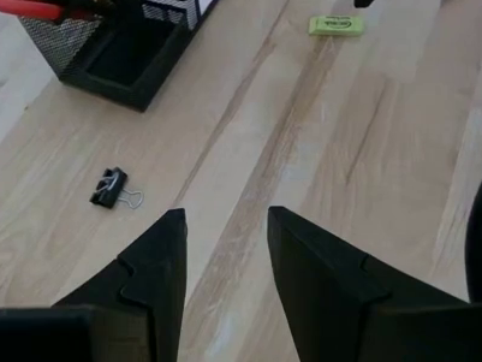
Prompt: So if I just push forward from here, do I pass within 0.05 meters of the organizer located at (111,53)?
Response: no

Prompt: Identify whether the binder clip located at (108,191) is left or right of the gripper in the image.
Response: left

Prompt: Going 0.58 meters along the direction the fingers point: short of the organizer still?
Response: no

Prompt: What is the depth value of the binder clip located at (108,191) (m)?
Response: 0.322

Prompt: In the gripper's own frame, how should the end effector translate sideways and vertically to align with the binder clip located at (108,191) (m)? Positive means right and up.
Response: -0.077, -0.085

